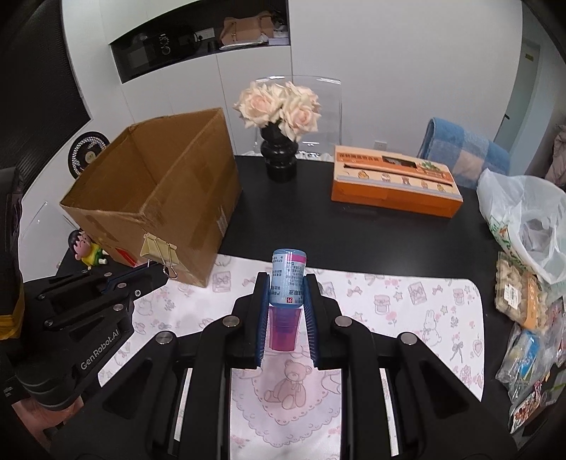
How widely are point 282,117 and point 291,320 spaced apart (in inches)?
14.55

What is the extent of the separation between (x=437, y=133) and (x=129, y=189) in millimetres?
976

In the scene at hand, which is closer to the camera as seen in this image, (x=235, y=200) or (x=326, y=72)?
(x=235, y=200)

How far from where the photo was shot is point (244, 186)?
0.553 meters

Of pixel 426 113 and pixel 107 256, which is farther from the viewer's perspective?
pixel 426 113

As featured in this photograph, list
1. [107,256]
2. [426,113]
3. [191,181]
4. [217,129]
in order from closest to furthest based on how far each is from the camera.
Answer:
[191,181] → [217,129] → [107,256] → [426,113]

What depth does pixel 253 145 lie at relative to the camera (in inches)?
56.24

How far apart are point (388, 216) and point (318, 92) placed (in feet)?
2.630

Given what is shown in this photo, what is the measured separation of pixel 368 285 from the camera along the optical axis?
37.3 centimetres

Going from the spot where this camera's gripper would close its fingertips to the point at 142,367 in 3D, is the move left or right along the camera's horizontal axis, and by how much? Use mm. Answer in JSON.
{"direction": "left", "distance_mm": 46}

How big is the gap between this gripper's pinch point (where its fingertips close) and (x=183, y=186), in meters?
0.231

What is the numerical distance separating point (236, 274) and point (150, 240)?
10.80 inches

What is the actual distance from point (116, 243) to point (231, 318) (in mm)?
367

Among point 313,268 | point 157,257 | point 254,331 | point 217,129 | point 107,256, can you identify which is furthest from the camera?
point 107,256

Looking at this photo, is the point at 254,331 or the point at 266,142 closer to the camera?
the point at 254,331

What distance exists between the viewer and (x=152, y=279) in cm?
14.0

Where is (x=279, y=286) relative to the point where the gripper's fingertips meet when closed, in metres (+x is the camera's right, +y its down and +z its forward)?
(-0.003, -0.005, -0.022)

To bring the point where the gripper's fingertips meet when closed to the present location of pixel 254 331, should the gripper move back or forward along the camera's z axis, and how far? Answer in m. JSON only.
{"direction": "back", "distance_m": 0.057}

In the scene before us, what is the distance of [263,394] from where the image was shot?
267 millimetres

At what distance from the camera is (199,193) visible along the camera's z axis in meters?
0.332

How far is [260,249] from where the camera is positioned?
435mm

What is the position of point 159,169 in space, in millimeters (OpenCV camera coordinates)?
(-349, -151, 526)

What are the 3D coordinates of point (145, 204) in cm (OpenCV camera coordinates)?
(-16.2, -2.3, 21.9)

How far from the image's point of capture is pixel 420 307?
0.331 metres

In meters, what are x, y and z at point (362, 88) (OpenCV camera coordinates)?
(0.434, -0.748, 0.986)

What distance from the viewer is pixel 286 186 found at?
21.32 inches

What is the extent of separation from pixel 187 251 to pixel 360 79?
118.5 centimetres
